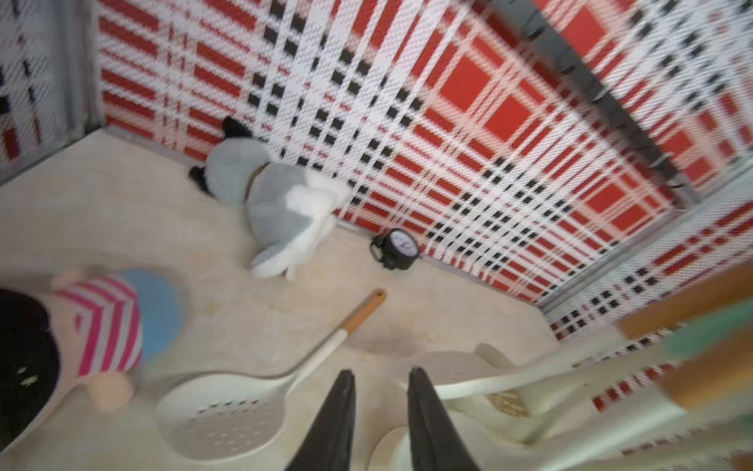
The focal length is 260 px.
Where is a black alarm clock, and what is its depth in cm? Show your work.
Pixel: (395, 244)
Edges: (378, 234), (411, 264)
Span in the image = √((411 − 378)² + (264 − 234)²) = 45 px
Physical span ≈ 9.6 cm
Distance from the camera = focal length × physical span / span in the image = 260 × 9.6 / 45 = 55.5 cm
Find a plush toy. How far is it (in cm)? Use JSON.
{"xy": [288, 198], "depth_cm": 37.2}
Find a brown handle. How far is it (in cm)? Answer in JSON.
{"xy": [377, 296], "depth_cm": 47.5}
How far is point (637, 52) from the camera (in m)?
0.45
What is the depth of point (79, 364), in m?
0.20
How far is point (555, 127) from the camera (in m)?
0.53
